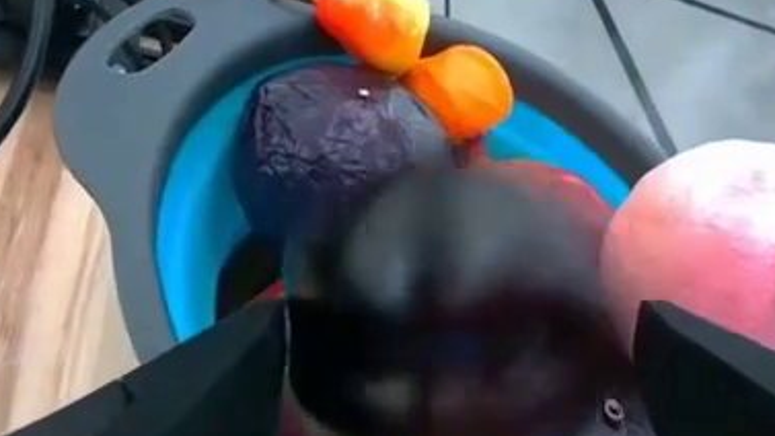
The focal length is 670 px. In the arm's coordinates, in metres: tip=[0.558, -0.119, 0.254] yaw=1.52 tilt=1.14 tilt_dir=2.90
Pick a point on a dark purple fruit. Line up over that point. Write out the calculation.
Dark purple fruit: pixel (338, 128)
Spot straight below the gripper: below the picture
Gap right in the picture: about -0.017 m
Gap up in the picture: about 0.078 m
Picture right, in the arm's axes = (cos(yaw), sin(yaw)) = (cos(1.52), sin(1.52)) = (0.051, 0.999)
Picture up, in the arm's axes = (-sin(yaw), cos(yaw)) = (-0.999, 0.051)
Move = gap right * picture right + gap up * picture up = -0.017 * (0.051, 0.999) + 0.078 * (-0.999, 0.051) = (-0.079, -0.013) m
New position = tip + move = (0.558, -0.119) + (-0.079, -0.013) = (0.479, -0.132) m
Length of the move = sqrt((-0.079)^2 + (-0.013)^2) = 0.080 m
Lined up before the move (within 0.02 m)? 0.080 >= 0.02, so no
